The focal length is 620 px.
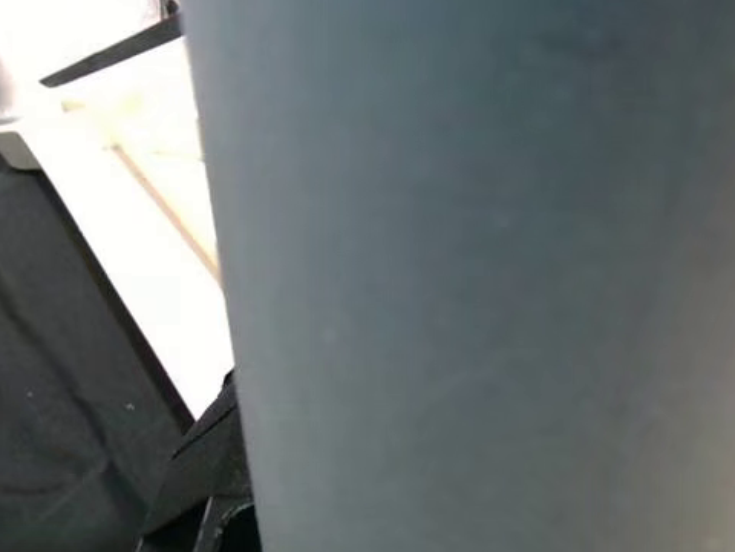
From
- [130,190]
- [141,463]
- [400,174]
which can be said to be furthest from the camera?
[130,190]

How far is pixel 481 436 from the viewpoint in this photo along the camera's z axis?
5.0cm

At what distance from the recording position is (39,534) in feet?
0.887

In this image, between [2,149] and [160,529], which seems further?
[2,149]

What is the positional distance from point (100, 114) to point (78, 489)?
270mm

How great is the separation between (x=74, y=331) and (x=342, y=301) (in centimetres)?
33.8

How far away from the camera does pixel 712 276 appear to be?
43mm

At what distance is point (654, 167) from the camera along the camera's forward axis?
0.040 m

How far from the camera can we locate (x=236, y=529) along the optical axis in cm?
6.6

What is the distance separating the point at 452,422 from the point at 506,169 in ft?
0.069

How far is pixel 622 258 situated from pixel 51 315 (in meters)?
0.369

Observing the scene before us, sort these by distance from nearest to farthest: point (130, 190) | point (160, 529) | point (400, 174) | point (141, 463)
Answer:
point (400, 174) → point (160, 529) → point (141, 463) → point (130, 190)

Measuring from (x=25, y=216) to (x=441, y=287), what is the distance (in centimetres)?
43.7

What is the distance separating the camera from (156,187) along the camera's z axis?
394mm

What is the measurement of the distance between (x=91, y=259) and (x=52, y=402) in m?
0.098

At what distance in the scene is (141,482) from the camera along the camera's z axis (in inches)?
11.07

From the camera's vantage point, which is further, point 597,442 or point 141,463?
point 141,463

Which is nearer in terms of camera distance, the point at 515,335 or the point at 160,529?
the point at 515,335

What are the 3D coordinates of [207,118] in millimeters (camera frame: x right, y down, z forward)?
(-12, -12, 48)

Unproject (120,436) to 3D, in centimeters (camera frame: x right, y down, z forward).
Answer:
(-11.7, 7.6, 29.7)

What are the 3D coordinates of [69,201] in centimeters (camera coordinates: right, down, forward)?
(-19.4, -4.9, 40.0)

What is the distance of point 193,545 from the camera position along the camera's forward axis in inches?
2.58

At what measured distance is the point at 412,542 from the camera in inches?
2.23
